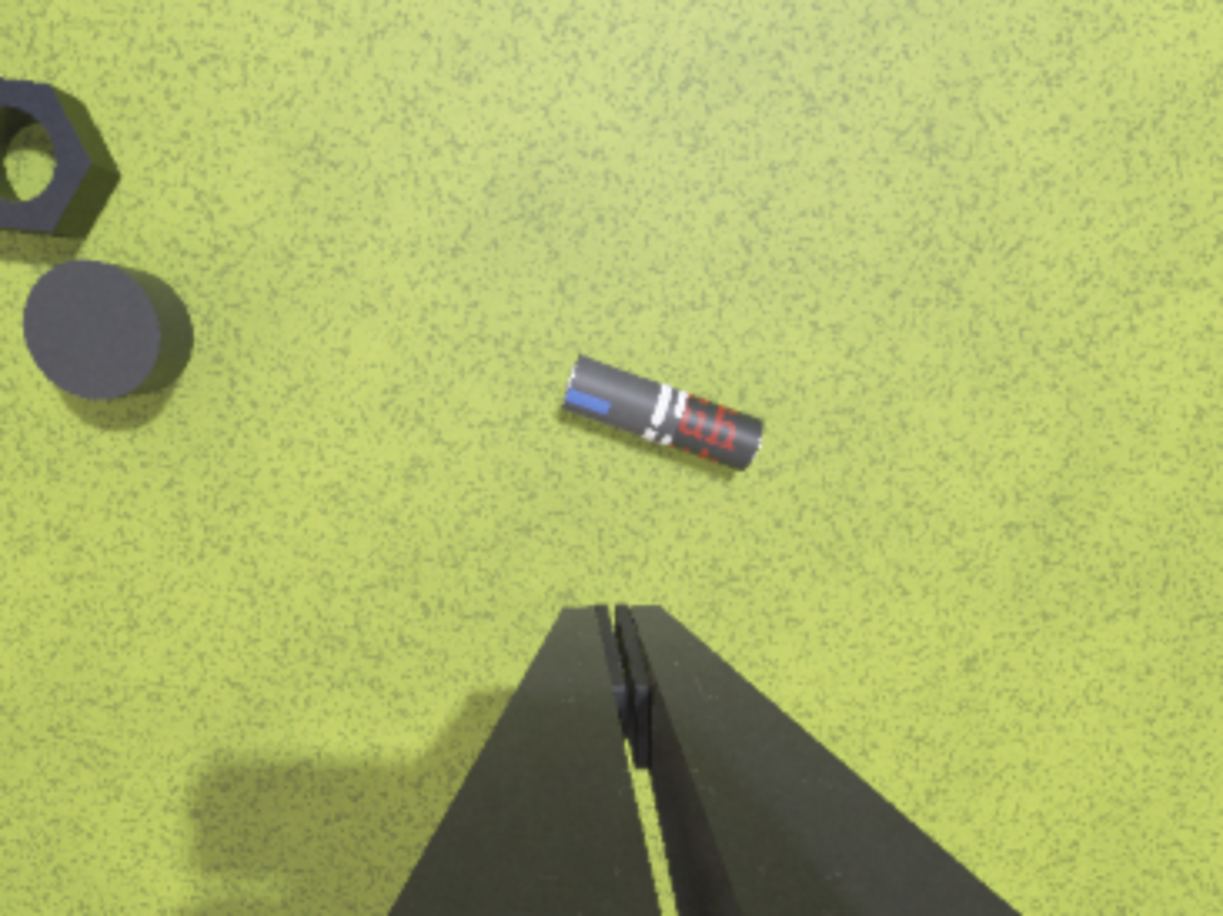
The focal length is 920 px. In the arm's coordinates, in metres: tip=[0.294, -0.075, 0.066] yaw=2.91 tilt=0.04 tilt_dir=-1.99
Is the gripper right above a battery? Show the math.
Battery: at (663, 412)
Spot straight below the gripper: (576, 510)
Offset right in the picture ≈ 0.020 m
Offset up in the picture ≈ 0.026 m
Picture right, in the arm's axes = (cos(yaw), sin(yaw)) = (cos(2.91), sin(2.91)) = (-0.973, 0.230)
Picture up, in the arm's axes = (-sin(yaw), cos(yaw)) = (-0.230, -0.973)
Move = offset right × picture right + offset up × picture up = 0.020 × (-0.973, 0.230) + 0.026 × (-0.230, -0.973) = (-0.025, -0.021) m
Target = tip + move = (0.294, -0.075) + (-0.025, -0.021) = (0.269, -0.096) m
Distance to move = √((-0.025)² + (-0.021)²) = 0.033 m
Lined up (within 0.02 m)? 0.033 ≥ 0.02, so no
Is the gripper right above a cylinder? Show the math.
Cylinder: at (108, 329)
Spot straight below the gripper: (576, 510)
Offset right in the picture ≈ -0.110 m
Offset up in the picture ≈ 0.047 m
Picture right, in the arm's axes = (cos(yaw), sin(yaw)) = (cos(2.91), sin(2.91)) = (-0.973, 0.230)
Picture up, in the arm's axes = (-sin(yaw), cos(yaw)) = (-0.230, -0.973)
Move = offset right × picture right + offset up × picture up = -0.110 × (-0.973, 0.230) + 0.047 × (-0.230, -0.973) = (0.096, -0.071) m
Target = tip + move = (0.294, -0.075) + (0.096, -0.071) = (0.390, -0.146) m
Distance to move = √(0.096² + (-0.071)²) = 0.119 m
Lined up (within 0.02 m)? 0.119 ≥ 0.02, so no
